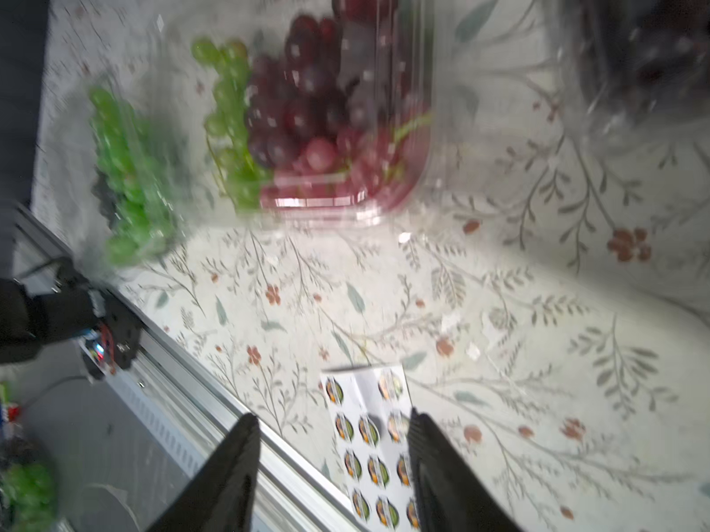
<question>Distance from camera: which is greater, the spot at (213, 296) or the spot at (307, 197)?</question>
<answer>The spot at (213, 296)</answer>
<question>Distance from camera: which is greater, the spot at (155, 424) or the spot at (38, 135)?</question>
<answer>The spot at (38, 135)</answer>
<question>Distance from camera: which is greater, the spot at (342, 150) or the spot at (33, 117)?</question>
<answer>The spot at (33, 117)</answer>
<question>the depth at the spot at (259, 348)?</question>
<answer>~28.3 cm</answer>
